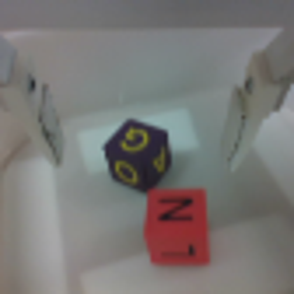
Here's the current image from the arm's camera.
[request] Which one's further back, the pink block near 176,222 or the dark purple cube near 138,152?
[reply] dark purple cube
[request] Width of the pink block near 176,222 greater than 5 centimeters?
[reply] no
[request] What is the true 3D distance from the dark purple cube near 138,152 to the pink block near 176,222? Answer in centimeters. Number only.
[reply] 5.7
